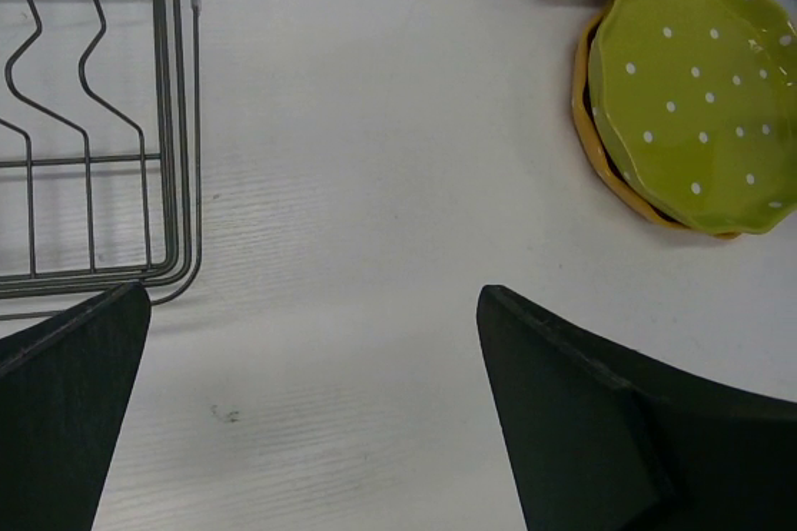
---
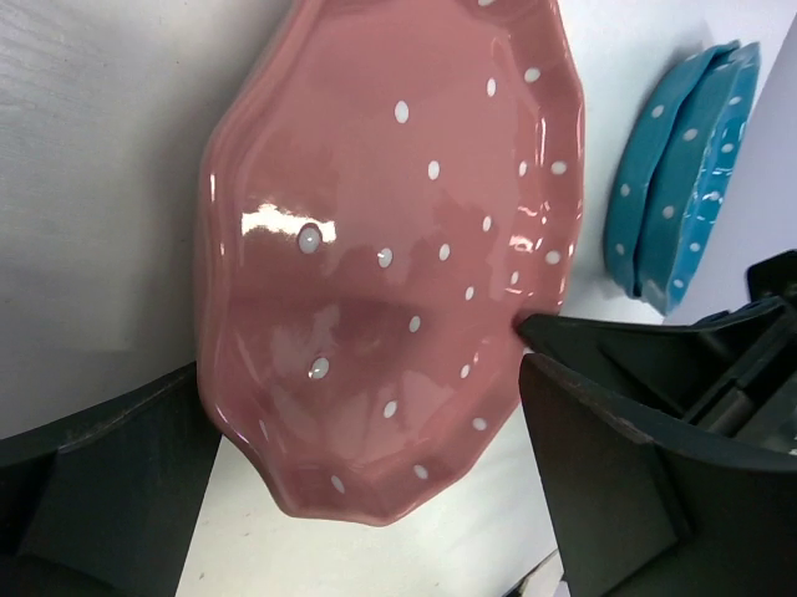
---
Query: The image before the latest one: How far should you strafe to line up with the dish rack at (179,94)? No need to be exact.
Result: Just about 9 centimeters left.
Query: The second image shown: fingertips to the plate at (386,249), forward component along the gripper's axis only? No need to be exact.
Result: The plate at (386,249) is 4 centimeters ahead.
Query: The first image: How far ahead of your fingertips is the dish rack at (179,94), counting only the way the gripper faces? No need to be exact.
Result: Looks like 20 centimeters.
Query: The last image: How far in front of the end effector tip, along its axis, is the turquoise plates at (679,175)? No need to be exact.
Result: 16 centimeters in the pointing direction.
